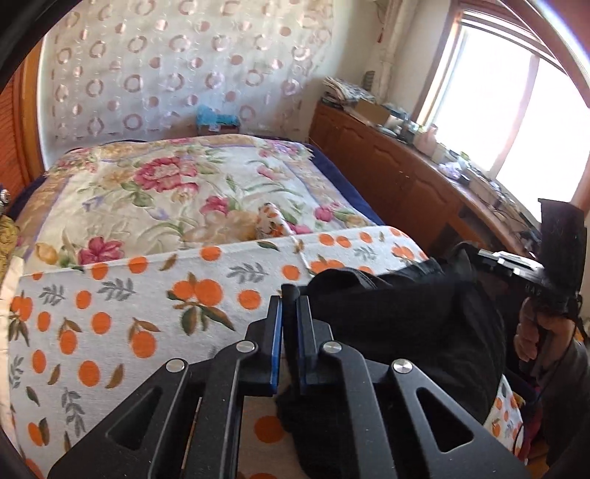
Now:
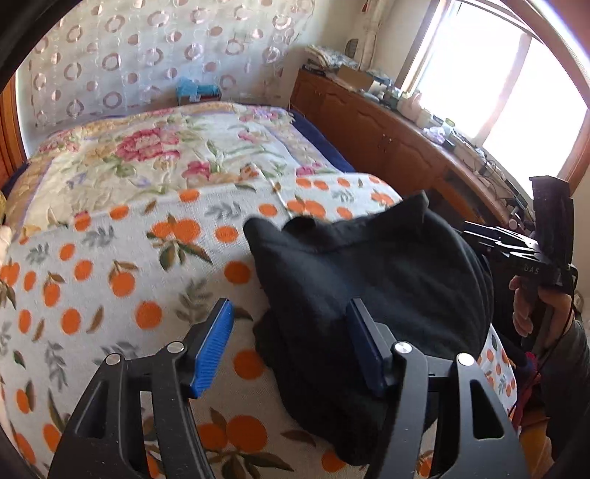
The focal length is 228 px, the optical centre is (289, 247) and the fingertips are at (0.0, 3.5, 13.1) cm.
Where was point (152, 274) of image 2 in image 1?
[173, 337]
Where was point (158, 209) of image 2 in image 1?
[178, 265]
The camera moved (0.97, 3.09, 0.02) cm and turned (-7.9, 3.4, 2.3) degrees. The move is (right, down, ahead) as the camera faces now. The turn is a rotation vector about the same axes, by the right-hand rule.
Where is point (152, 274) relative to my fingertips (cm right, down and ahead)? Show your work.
Match in image 1: (173, 337)
Lens distortion: too large to triangulate
Depth by eye ~ 14.8 cm
Right of the camera ~ -10.3 cm
Down from the camera ~ 2.0 cm
From the fingertips = (right, down, depth) - fingertips = (-10.3, 2.0, 14.8) - (0.0, 3.5, 13.1) = (-10.3, -1.5, 1.7) cm
Between the fingers? no
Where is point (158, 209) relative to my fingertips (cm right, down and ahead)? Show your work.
Match in image 1: (178, 265)
Lens distortion: too large to triangulate
Depth by eye ~ 18.4 cm
Right of the camera ~ -12.2 cm
Down from the camera ~ -3.5 cm
From the fingertips = (right, down, depth) - fingertips = (-12.2, -3.5, 18.4) - (0.0, 3.5, 13.1) = (-12.2, -7.0, 5.3) cm
Between the fingers? no
